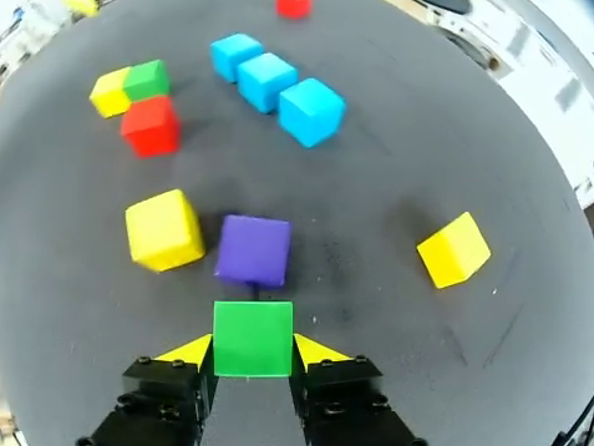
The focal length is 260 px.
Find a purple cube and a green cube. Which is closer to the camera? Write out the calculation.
Purple cube: at (253, 248), depth ~ 11.5 cm
Green cube: at (253, 334), depth ~ 9.4 cm
Depths: 9.4 < 11.5
Closer: green cube
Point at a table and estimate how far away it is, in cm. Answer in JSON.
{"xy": [404, 351], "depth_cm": 12.7}
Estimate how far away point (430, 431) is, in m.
0.108
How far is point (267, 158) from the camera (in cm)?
16.4
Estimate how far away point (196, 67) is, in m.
0.199
